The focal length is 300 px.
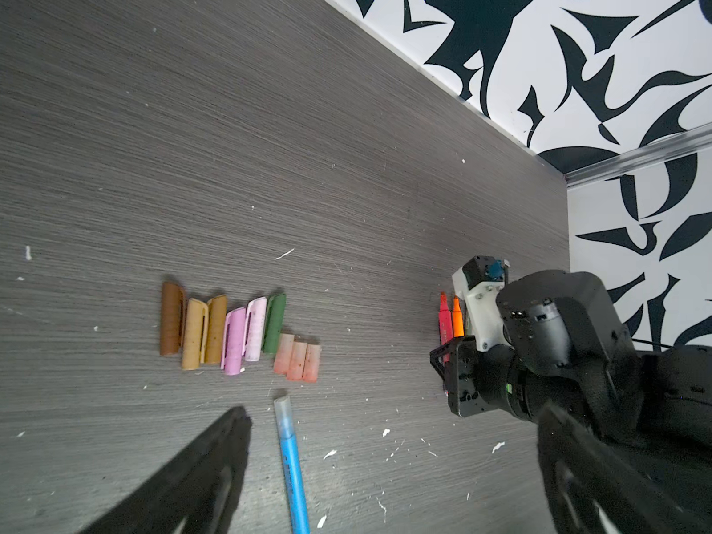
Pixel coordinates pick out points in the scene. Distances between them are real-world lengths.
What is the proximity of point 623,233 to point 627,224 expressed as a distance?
22mm

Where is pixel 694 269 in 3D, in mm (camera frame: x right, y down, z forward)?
(683, 6, 524)

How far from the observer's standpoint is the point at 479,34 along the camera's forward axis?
0.447m

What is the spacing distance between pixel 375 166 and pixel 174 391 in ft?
1.083

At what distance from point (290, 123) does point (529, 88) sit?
0.468m

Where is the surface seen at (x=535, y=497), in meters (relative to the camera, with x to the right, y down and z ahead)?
(0.323, 0.386, 0.514)

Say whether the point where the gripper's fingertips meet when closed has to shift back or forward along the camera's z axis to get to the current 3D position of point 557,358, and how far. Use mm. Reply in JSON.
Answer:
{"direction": "forward", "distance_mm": 96}

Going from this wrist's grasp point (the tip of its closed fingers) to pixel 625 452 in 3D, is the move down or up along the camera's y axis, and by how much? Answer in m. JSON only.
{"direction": "down", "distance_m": 0.059}

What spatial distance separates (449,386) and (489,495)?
30.6cm

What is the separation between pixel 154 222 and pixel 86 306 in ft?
0.259

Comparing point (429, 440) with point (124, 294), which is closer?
point (124, 294)

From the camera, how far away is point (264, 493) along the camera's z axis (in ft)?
1.028

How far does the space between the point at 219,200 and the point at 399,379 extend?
0.297 metres

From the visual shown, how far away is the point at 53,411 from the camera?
0.254 m

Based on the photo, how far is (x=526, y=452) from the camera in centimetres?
51.5

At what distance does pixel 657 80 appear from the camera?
1.499 ft

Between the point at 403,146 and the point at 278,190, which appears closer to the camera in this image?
the point at 278,190

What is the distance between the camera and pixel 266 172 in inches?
13.59

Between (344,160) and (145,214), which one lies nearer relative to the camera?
(145,214)

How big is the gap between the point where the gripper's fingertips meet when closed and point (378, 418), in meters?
0.314

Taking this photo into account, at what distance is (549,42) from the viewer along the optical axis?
0.437m

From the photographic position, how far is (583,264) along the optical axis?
0.703 metres

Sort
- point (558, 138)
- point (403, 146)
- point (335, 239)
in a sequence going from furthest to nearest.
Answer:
point (558, 138) → point (403, 146) → point (335, 239)

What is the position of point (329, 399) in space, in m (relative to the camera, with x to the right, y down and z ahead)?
(-0.027, 0.142, 0.354)

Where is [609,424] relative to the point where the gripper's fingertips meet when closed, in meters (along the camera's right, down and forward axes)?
(0.153, 0.048, 0.082)

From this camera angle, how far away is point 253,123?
344 mm

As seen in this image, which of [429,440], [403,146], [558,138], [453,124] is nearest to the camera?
[429,440]
